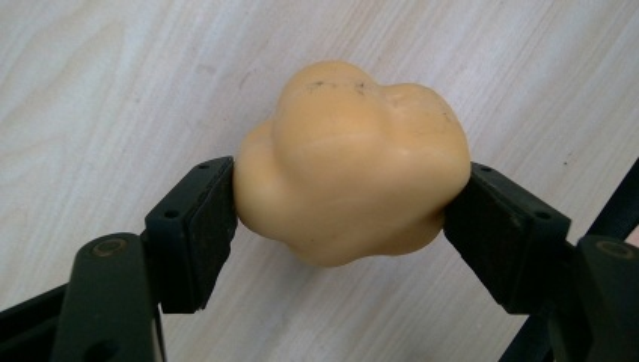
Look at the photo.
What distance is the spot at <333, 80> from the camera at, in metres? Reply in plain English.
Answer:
Maybe 0.077 metres.
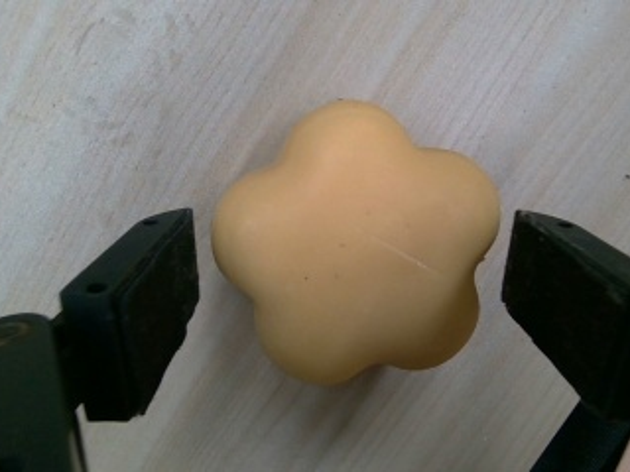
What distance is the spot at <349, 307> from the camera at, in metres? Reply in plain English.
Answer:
Maybe 0.087 metres.
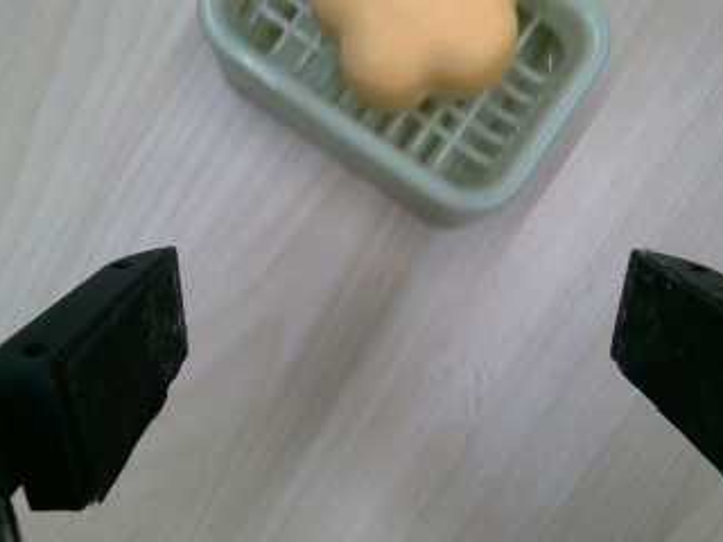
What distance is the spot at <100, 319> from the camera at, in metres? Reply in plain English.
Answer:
Maybe 0.071 metres.
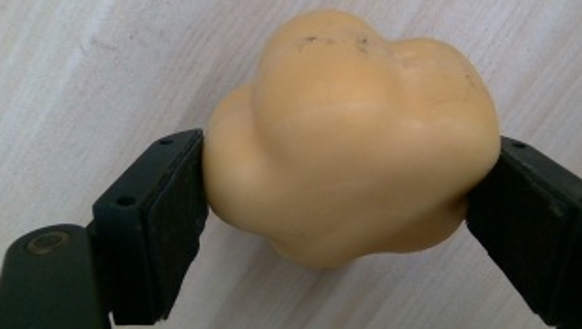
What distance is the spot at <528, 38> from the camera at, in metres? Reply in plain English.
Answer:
Maybe 0.131 metres.
